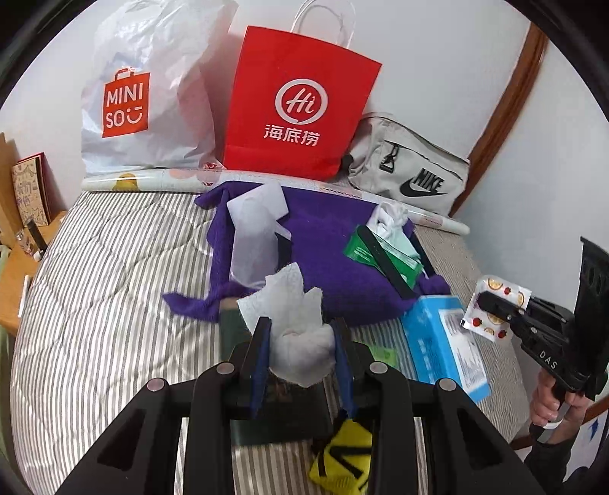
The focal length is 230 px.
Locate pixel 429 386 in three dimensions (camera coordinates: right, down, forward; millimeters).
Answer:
(48, 45, 68)

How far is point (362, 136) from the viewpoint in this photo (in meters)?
0.42

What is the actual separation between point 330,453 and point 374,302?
19.9 centimetres

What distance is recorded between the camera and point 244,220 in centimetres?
26.5

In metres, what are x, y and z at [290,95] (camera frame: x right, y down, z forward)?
(-0.017, -0.269, 0.301)

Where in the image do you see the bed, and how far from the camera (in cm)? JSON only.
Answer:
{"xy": [114, 248], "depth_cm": 23.8}

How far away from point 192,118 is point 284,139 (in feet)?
0.53

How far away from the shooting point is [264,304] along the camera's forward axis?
12.1 centimetres

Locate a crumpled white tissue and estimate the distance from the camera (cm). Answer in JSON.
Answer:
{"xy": [301, 343], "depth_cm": 10.2}

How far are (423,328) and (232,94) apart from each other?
1.425ft

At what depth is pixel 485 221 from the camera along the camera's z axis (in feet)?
1.86

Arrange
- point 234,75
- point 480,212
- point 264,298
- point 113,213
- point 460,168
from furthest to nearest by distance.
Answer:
point 480,212
point 460,168
point 234,75
point 113,213
point 264,298

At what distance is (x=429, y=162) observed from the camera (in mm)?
422

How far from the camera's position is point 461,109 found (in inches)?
16.99

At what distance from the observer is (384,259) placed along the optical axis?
33.5 centimetres

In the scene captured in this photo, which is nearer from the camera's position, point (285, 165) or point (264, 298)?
point (264, 298)

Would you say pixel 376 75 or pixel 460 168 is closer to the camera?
pixel 376 75

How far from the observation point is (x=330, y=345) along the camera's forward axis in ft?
0.34

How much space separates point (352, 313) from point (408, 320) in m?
0.08
